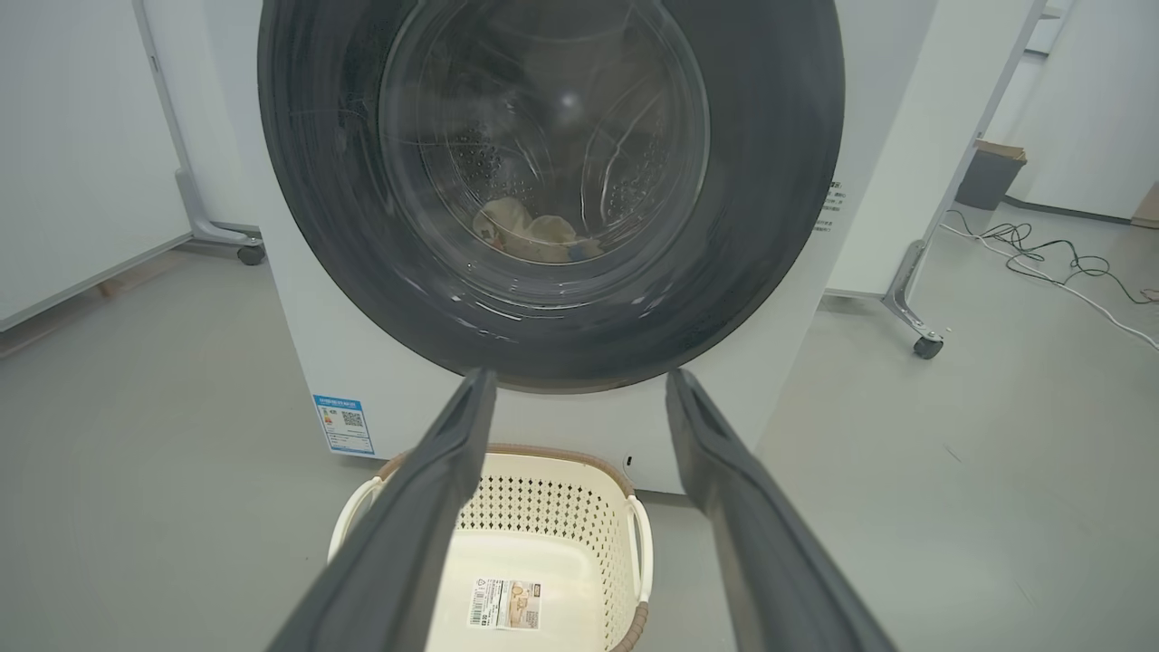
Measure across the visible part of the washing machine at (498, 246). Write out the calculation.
Physical size ≈ 58.3 cm
Endpoints: (267, 246), (840, 246)
Size in pixels = 840 - 267 = 573 px
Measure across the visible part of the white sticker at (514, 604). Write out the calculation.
Physical size ≈ 8.0 cm
Endpoints: (471, 602), (540, 606)
Size in pixels = √((540 - 471)² + (606 - 602)²) = 69 px
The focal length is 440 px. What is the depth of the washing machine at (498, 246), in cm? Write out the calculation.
Distance = focal length × physical size / size in pixels = 440 × 58.3 / 573 = 44.8 cm
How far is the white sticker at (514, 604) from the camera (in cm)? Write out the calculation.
Distance = focal length × physical size / size in pixels = 440 × 8.0 / 69 = 51.0 cm
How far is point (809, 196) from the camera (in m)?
0.365
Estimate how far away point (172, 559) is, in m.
0.528
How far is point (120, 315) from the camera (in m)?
0.971
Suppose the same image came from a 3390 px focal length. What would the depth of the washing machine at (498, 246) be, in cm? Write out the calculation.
Distance = focal length × physical size / size in pixels = 3390 × 58.3 / 573 = 344.9 cm
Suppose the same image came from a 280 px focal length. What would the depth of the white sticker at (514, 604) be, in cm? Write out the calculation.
Distance = focal length × physical size / size in pixels = 280 × 8.0 / 69 = 32.5 cm
